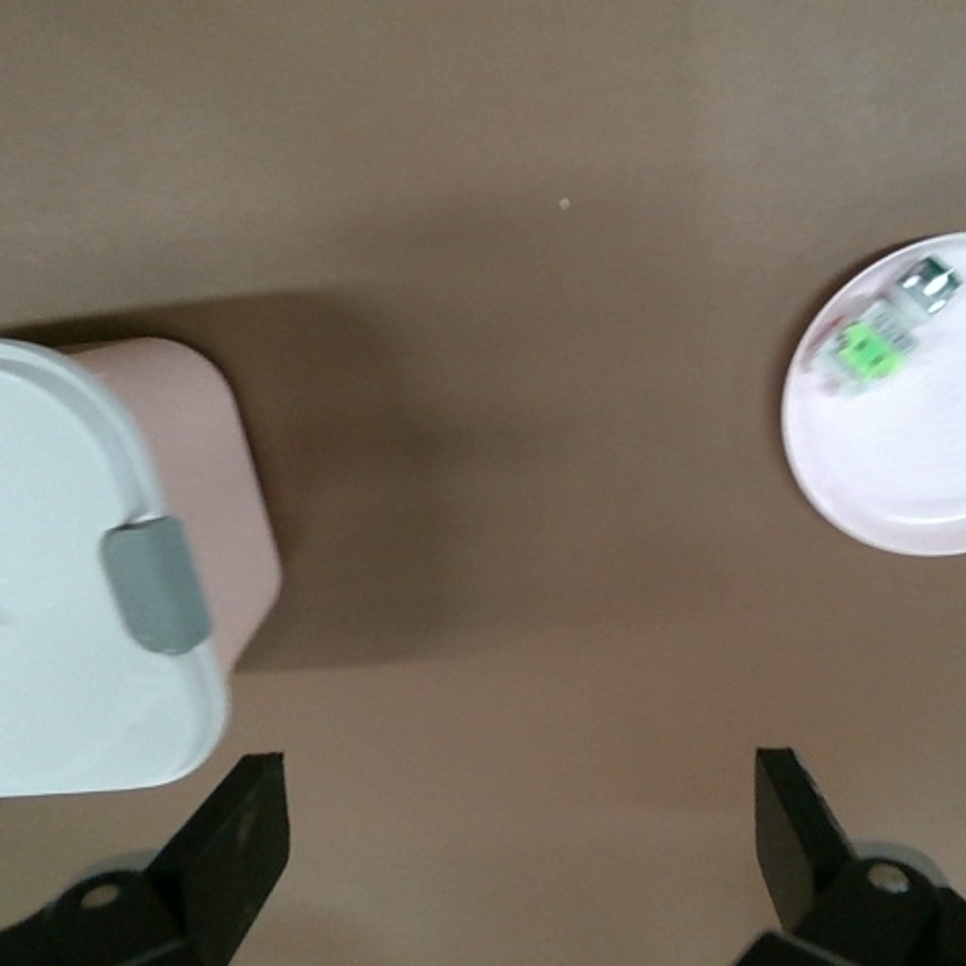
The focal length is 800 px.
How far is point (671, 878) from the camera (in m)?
0.598
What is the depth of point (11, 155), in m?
0.453
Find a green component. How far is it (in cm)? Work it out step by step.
Pixel: (868, 354)
Endpoints: (844, 329), (889, 374)
Size in pixels = sqrt((889 - 844)^2 + (374 - 329)^2) = 64 px
Real size: about 3.5 cm
Depth = focal length * real size / size in pixels = 800 * 3.5 / 64 = 43.8 cm
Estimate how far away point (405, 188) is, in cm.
44.2
